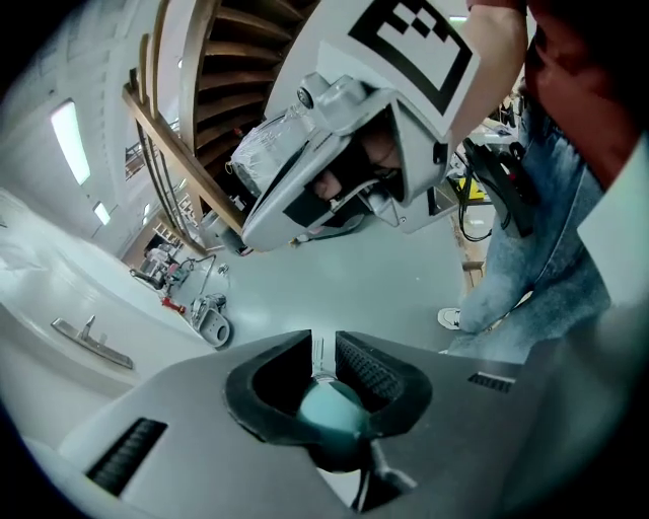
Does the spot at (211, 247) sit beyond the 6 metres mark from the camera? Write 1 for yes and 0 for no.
0
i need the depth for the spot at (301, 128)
0.85 metres
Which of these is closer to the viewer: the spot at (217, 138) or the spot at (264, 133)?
the spot at (264, 133)
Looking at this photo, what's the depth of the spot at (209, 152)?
1.35 metres
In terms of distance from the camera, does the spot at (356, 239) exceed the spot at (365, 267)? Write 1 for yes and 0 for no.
1
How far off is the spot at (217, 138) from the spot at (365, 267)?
2.17 metres
